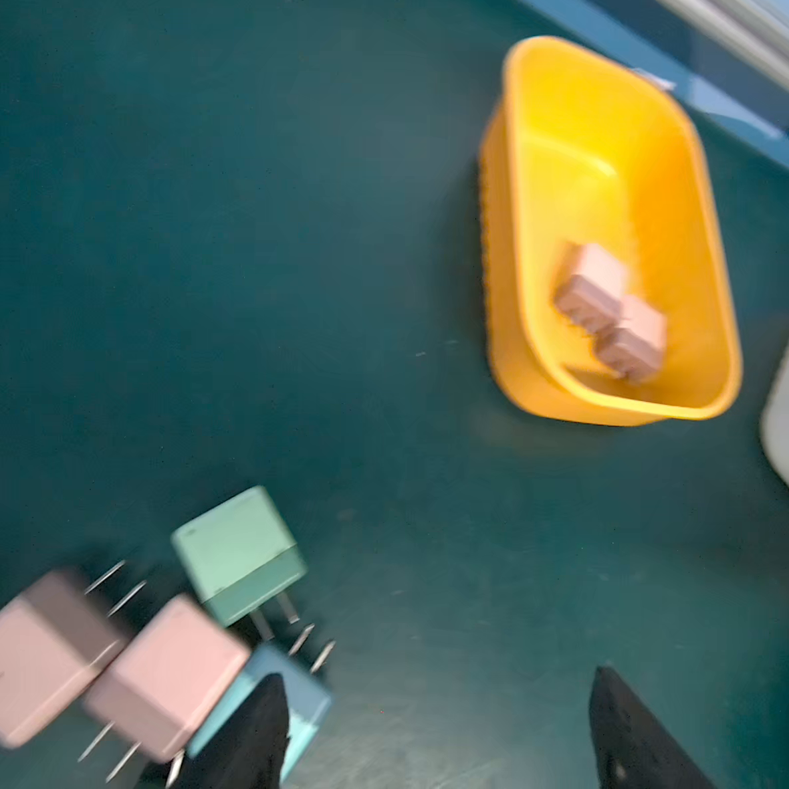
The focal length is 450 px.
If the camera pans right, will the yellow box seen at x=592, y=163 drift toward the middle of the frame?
Yes
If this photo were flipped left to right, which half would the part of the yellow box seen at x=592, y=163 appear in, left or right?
Left
